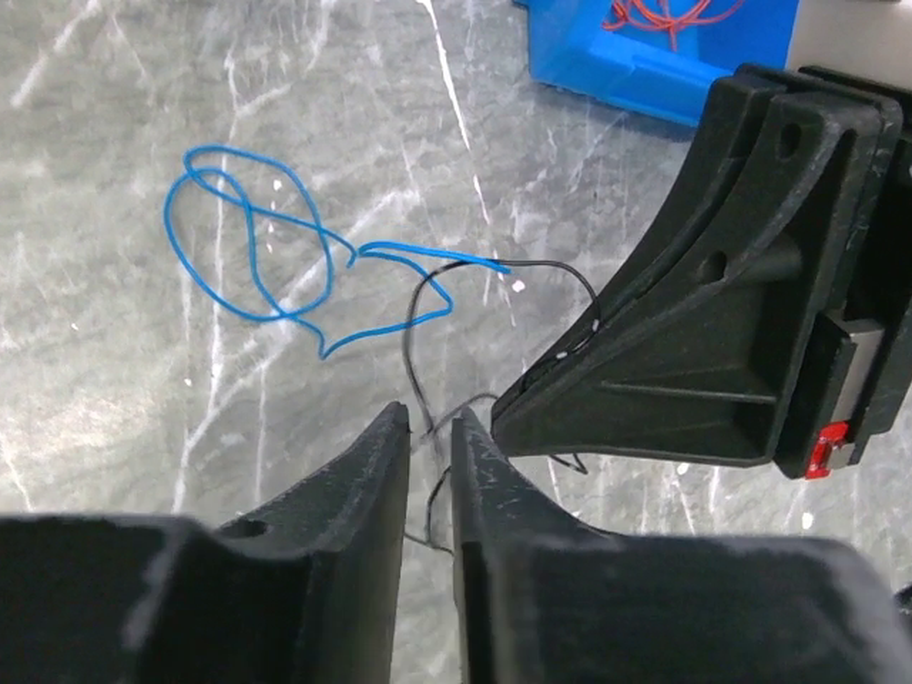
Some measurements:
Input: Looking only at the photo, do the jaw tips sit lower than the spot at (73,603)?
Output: No.
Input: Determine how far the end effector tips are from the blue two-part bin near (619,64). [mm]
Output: 230 mm.
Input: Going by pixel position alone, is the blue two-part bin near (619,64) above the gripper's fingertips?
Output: Yes.
